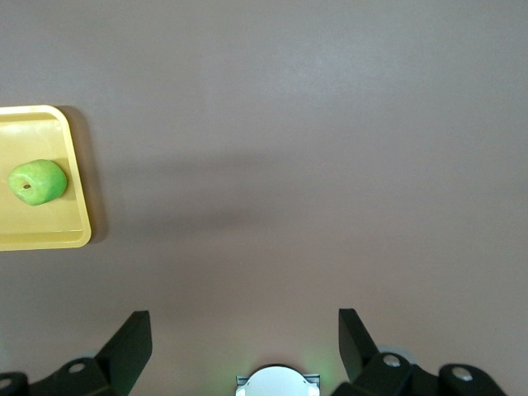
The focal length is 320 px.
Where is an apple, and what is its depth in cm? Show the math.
Pixel: (37, 181)
Opposite edges: (31, 162), (44, 203)
Size in pixels = sqrt((44 - 31)**2 + (203 - 162)**2) = 43 px
Actual size ~ 7.2 cm
Distance = focal length * actual size / size in pixels = 320 * 7.2 / 43 = 53.6 cm
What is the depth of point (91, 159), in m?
0.591
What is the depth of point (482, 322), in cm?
66.1
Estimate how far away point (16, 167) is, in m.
0.539
